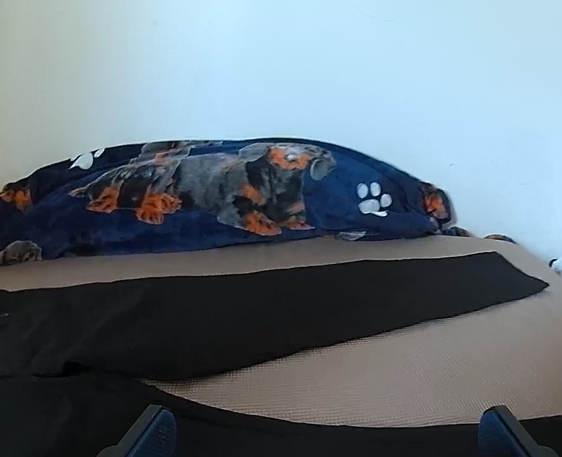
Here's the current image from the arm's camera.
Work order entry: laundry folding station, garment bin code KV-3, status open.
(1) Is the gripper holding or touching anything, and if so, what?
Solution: The gripper does not appear to be holding anything.
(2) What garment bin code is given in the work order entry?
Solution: KV-3
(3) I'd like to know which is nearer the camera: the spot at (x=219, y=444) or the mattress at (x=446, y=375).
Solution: The spot at (x=219, y=444).
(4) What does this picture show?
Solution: It shows black clothing spread on a beige, bed-like surface, with a bunched-up navy dog-print blanket behind it against a pale wall.
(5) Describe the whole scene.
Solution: A black garment that looks like a pair of pants is laid out across a beige, textured surface that resembles a mattress. Behind it is a bundled navy blanket printed with black and orange-brown dogs and white paw prints, resting near a pale wall. The tips of two dark gripper fingers show at the bottom edge.
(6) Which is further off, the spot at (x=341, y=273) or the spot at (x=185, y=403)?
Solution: The spot at (x=341, y=273).
